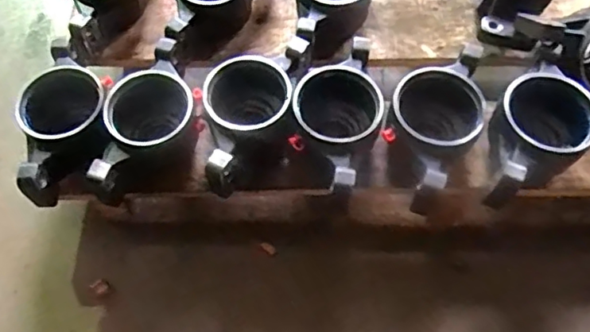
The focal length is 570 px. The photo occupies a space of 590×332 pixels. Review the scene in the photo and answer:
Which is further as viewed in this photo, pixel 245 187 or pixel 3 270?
pixel 3 270

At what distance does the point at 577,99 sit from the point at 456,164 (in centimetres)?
17.0

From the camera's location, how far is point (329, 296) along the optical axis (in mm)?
837

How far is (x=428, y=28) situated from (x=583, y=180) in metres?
0.32

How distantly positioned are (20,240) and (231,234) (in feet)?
1.06

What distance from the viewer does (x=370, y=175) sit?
2.609ft

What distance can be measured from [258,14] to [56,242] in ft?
1.57

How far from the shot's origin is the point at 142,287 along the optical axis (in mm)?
832

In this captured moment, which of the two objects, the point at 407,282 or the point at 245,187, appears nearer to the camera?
the point at 245,187

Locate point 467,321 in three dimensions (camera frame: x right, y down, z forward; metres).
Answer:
(0.235, 0.210, 0.818)

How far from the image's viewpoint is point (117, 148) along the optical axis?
27.42 inches

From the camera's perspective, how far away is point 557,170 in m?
0.75

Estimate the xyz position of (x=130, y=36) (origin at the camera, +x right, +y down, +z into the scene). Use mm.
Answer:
(-272, -214, 896)

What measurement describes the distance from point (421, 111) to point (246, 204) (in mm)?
295

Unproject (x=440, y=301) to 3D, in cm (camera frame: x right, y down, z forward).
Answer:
(20.2, 18.6, 83.0)

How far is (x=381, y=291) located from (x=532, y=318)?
20.2cm

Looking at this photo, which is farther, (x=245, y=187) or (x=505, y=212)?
(x=505, y=212)

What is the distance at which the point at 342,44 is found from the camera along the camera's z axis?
85.7 cm

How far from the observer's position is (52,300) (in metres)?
0.82

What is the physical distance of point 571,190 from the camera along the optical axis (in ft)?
2.62

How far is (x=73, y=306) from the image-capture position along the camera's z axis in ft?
2.68
